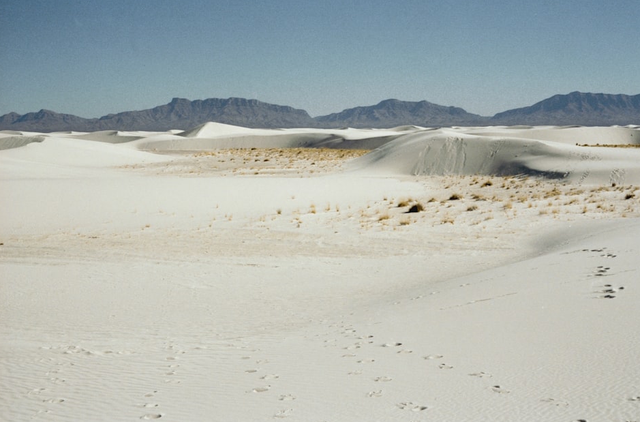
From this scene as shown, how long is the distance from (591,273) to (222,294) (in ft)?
17.9

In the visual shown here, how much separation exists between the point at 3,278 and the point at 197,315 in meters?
4.35

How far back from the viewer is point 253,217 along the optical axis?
54.7 feet

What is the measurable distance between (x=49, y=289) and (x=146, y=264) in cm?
216

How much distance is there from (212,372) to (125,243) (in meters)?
8.61

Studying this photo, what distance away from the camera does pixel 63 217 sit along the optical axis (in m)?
15.8

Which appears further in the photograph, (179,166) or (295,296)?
(179,166)

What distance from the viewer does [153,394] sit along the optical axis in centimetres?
440

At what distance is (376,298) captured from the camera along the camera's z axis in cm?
818

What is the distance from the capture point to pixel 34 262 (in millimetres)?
10767

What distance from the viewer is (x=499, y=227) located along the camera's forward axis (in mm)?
14964

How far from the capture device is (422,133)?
1668 inches

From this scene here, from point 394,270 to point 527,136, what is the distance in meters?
58.3

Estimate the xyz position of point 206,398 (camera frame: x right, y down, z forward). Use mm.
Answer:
(-908, 1496, 4271)

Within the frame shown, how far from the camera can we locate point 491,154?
32558 millimetres

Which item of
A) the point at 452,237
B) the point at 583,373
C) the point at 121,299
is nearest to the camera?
the point at 583,373

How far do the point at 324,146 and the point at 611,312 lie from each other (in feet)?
246

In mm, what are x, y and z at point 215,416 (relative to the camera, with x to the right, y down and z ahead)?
(-760, 1490, 3874)

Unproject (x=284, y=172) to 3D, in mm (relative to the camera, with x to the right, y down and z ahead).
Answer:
(-2281, -2461, 34372)

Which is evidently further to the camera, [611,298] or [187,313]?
[187,313]

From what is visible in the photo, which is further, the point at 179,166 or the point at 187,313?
the point at 179,166

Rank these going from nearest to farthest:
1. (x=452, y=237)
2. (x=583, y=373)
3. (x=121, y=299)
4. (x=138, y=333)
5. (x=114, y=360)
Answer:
(x=583, y=373) → (x=114, y=360) → (x=138, y=333) → (x=121, y=299) → (x=452, y=237)

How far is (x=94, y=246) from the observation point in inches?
487
